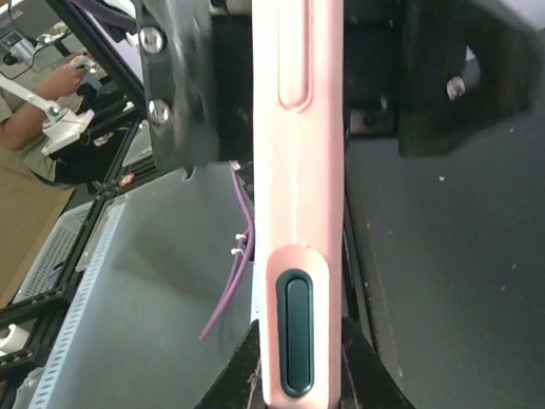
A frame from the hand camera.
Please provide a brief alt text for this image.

Pink object held by a robotic gripper

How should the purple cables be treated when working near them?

Avoid pulling or snagging them.

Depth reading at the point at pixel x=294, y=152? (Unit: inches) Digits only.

2.6

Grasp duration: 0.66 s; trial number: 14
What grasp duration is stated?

The stated grasp duration is 0.66 s.

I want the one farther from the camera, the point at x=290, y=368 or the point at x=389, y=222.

point at x=389, y=222

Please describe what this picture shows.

A long pale pink object with a dark green oval inset is held upright in front of a black gripper, above grey surfaces with purple cables and a partly visible person in the background.

